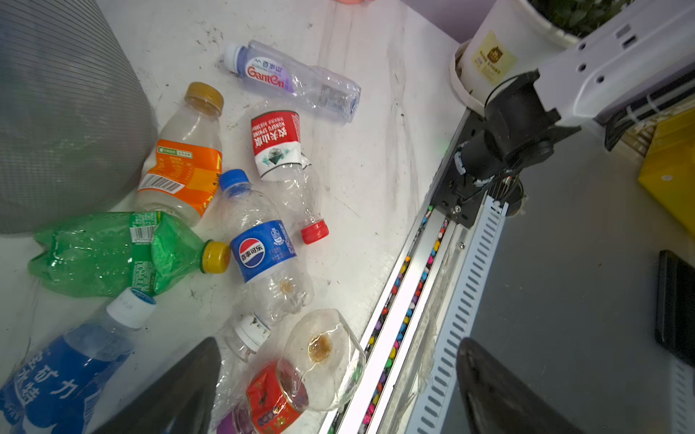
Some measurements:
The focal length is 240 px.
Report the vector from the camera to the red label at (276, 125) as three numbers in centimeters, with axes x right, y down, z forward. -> [-7.4, -9.4, 28.0]
